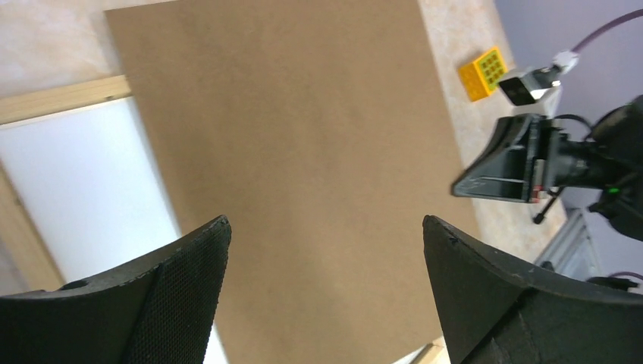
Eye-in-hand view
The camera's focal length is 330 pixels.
fingertips to the brown board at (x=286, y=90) along approach axis = 9.1 inches
gripper lateral delta to the brown board = Left by 1.8 inches
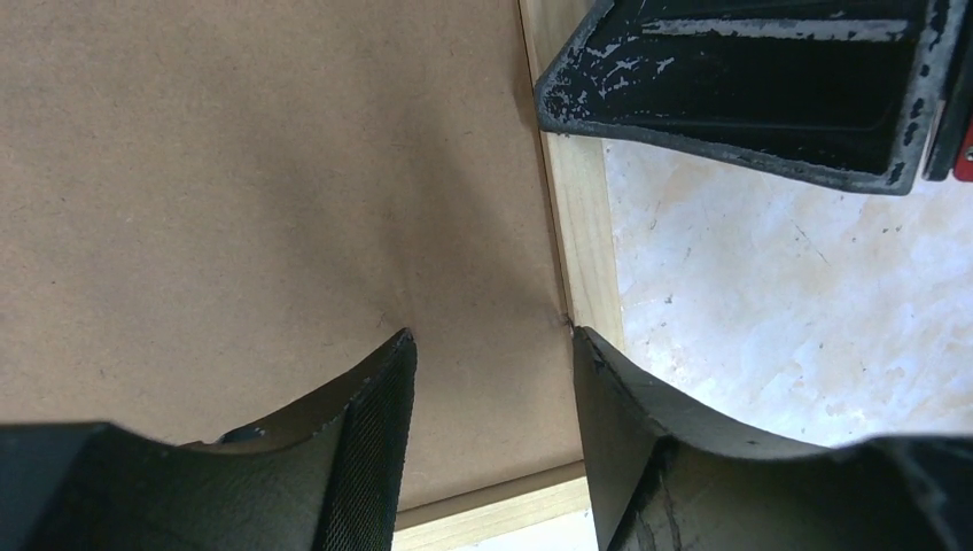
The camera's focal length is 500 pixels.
fingertips to the brown board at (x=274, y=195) along approach axis = 0.9 inches
gripper lateral delta to the brown board = Left by 2.4 inches
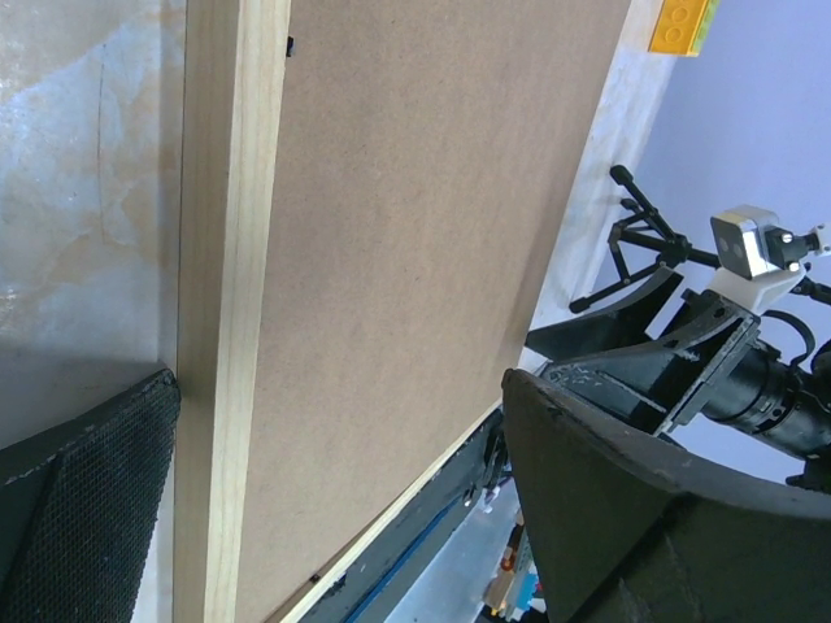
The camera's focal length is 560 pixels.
fingertips to the brown board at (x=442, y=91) along approach axis = 4.4 inches
gripper lateral delta to the brown board = Right by 1.5 inches
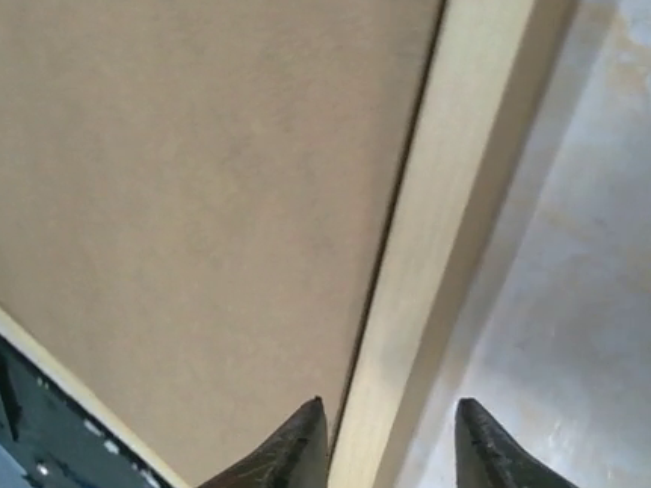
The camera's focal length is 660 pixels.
fingertips to the brown board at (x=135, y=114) along approach axis = 3.6 inches
gripper lateral delta to the brown board = Left by 3.0 inches
